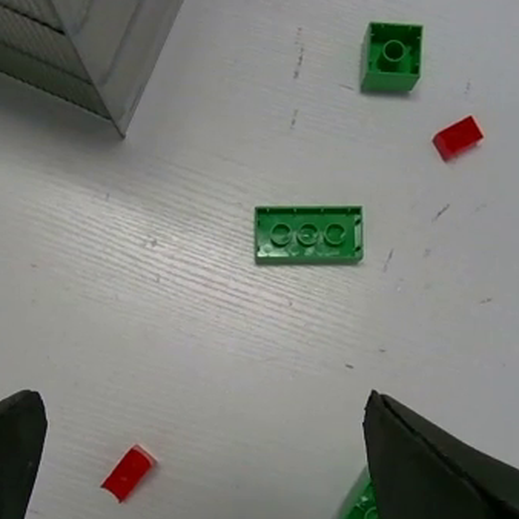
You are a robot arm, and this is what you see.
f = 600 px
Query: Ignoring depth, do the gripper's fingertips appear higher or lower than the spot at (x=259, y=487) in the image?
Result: higher
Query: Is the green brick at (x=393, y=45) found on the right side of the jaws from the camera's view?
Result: yes
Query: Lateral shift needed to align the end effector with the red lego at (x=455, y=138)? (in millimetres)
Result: right 141 mm
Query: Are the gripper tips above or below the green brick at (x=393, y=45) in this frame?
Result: below
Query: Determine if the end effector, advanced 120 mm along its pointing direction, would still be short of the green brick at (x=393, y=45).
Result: yes
